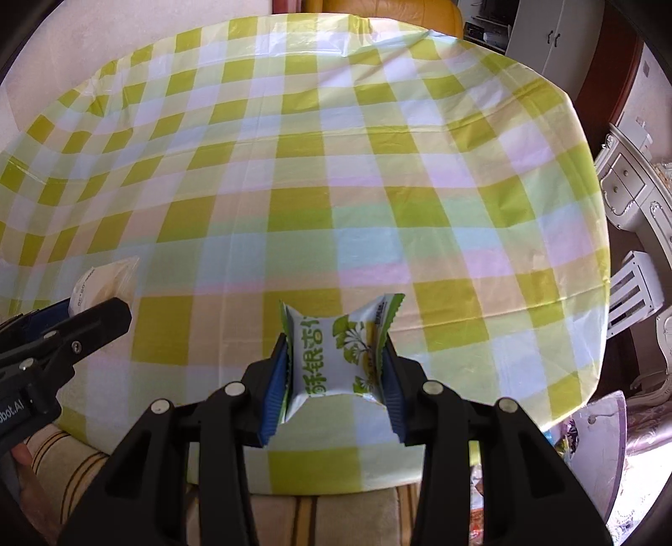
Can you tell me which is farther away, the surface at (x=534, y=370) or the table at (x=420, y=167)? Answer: table at (x=420, y=167)
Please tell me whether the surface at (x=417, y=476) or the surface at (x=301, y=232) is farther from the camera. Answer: surface at (x=301, y=232)
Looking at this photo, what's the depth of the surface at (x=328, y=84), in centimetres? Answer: 32.6
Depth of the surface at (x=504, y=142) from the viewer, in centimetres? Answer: 23.1
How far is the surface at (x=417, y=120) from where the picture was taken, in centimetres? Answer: 29.2
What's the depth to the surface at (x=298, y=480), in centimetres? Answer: 12.3
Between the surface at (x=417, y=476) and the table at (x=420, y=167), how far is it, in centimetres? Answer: 29.2
